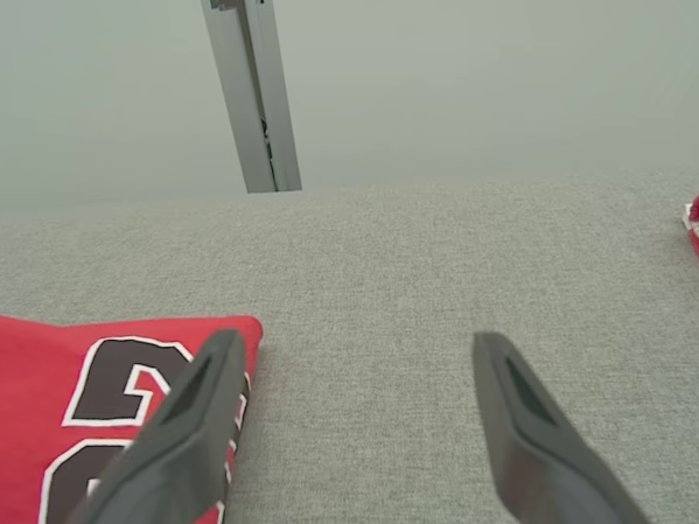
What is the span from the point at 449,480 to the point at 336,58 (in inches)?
22.98

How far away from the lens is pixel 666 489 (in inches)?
7.66

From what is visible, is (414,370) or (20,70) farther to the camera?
(20,70)

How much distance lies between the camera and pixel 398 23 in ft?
2.205

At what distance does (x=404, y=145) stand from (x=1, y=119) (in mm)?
515

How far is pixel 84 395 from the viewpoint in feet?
0.669

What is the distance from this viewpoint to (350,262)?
335 millimetres

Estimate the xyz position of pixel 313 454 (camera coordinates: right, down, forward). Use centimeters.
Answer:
(-1.4, 7.5, 21.9)

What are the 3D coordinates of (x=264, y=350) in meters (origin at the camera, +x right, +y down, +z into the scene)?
(-0.040, 0.043, 0.273)

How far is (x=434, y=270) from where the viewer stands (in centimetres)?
32.0

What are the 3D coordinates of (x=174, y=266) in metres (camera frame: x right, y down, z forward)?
(-0.106, 0.003, 0.352)

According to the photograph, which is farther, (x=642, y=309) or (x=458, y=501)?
(x=642, y=309)

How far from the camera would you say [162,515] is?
70 millimetres

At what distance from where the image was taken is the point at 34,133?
74.7cm

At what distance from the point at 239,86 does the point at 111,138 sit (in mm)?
182

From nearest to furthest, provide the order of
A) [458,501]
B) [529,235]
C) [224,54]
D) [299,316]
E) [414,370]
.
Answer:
[458,501] < [414,370] < [299,316] < [529,235] < [224,54]

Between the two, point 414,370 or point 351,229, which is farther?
point 351,229

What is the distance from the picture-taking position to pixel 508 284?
0.303 m

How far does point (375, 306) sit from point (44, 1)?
61.4 cm

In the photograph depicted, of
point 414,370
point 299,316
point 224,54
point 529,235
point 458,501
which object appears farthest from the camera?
point 224,54

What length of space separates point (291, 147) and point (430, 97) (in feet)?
0.601

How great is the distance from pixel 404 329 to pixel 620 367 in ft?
0.311

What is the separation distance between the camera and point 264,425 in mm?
233
